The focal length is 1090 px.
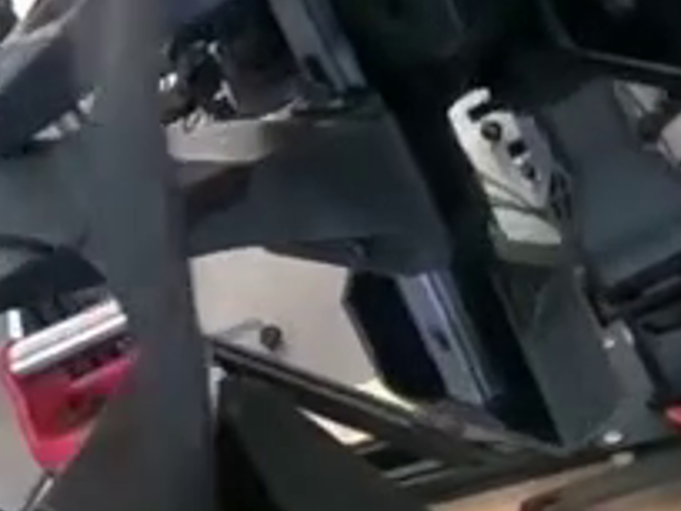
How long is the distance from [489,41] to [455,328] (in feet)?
0.188

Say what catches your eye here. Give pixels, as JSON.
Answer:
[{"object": "blade", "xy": [151, 282]}]

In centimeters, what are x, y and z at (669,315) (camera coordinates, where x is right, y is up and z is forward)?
(18.5, -3.5, 68.5)

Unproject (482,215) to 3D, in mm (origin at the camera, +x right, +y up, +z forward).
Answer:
(24, 7, 203)

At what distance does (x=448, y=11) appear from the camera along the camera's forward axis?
18.8 cm

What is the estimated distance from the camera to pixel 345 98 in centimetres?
19.8

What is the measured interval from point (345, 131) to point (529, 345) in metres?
0.054

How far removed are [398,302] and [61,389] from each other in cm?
44.5

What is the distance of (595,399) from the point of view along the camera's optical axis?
0.702 feet

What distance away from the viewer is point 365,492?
0.081 metres

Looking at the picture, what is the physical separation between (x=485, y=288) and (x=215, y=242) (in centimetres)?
5.5

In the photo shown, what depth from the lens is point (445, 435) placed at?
747 mm

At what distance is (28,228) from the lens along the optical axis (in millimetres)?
174

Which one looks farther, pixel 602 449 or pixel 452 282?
pixel 602 449

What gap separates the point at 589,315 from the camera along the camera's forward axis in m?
0.211

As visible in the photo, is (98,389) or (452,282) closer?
(452,282)

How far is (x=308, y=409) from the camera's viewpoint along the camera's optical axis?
75.1 centimetres
